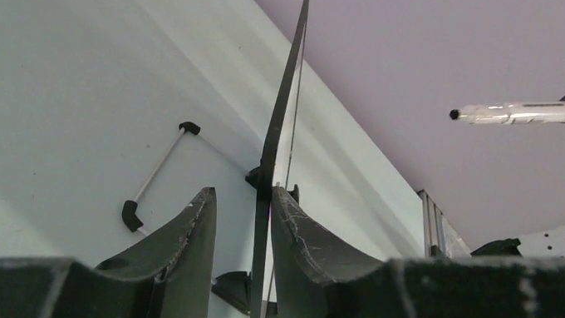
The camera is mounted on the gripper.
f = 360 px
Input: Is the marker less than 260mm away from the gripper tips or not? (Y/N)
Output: Y.
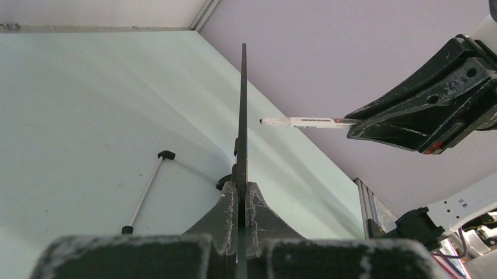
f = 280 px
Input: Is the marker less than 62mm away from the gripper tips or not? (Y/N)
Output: N.
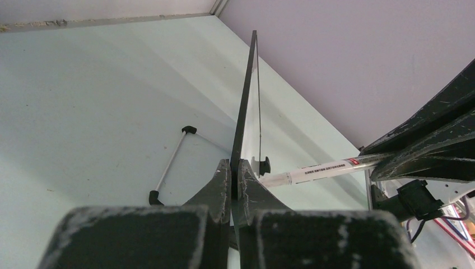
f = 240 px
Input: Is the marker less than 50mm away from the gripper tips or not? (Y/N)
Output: N.
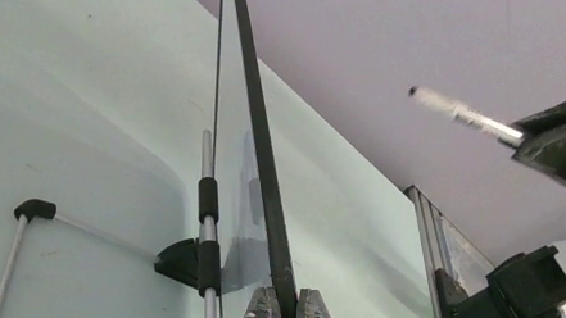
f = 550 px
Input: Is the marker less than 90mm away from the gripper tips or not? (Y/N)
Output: N.
